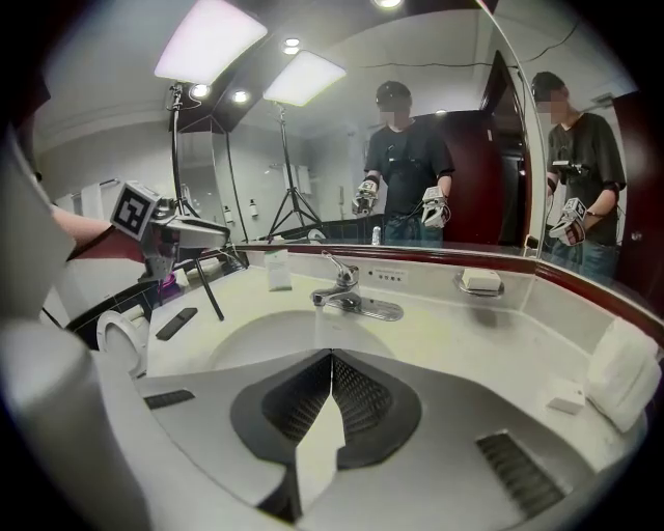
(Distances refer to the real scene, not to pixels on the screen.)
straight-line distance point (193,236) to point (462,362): 48.6 centimetres
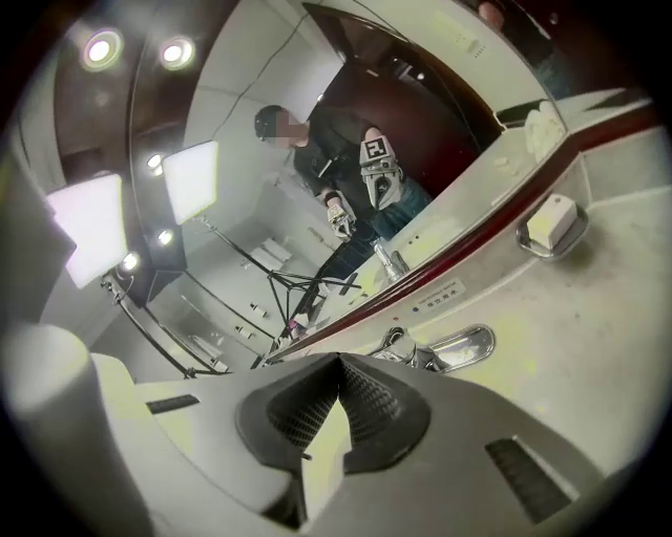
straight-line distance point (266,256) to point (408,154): 167.6 centimetres
